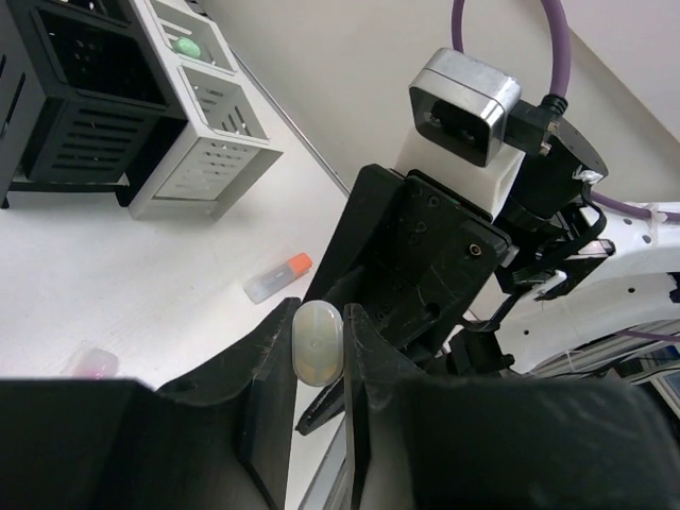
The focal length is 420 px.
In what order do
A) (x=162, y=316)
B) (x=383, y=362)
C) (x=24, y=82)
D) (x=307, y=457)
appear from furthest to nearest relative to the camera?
(x=307, y=457) > (x=162, y=316) > (x=24, y=82) > (x=383, y=362)

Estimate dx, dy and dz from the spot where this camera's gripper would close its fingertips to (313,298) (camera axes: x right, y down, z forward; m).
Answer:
(-0.005, 0.001, 0.058)

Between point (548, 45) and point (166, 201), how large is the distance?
0.621 m

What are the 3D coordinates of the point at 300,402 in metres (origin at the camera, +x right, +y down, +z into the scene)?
(-0.038, 0.149, 0.438)

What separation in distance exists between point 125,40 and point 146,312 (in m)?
0.231

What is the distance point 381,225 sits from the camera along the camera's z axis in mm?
204

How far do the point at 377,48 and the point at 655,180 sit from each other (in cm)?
50.0

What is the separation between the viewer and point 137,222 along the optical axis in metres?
0.410

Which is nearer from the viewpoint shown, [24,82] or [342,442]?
[24,82]

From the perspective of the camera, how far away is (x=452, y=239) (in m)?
0.186

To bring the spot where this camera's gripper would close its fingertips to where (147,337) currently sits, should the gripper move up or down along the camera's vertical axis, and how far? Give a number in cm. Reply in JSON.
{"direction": "down", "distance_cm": 4.9}

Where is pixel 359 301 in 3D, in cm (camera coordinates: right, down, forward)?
(1.3, 2.1, 22.3)

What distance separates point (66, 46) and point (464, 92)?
32.1 cm

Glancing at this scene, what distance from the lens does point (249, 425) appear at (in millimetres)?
64

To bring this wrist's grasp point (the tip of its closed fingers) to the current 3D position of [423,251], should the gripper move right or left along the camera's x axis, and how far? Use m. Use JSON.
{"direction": "right", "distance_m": 0.049}

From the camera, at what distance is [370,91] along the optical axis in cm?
77.8

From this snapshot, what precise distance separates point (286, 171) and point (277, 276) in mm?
222

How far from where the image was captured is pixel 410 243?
0.208m

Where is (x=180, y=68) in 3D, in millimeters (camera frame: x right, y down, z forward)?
(-139, -173, 369)

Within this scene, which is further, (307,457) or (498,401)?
(307,457)

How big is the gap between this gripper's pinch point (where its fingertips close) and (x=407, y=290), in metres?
0.074

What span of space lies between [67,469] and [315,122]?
861 mm

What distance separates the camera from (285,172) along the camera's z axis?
2.130 feet

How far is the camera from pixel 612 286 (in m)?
0.437

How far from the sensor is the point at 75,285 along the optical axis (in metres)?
0.337

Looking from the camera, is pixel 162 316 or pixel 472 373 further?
pixel 472 373

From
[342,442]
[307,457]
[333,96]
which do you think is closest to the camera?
[307,457]
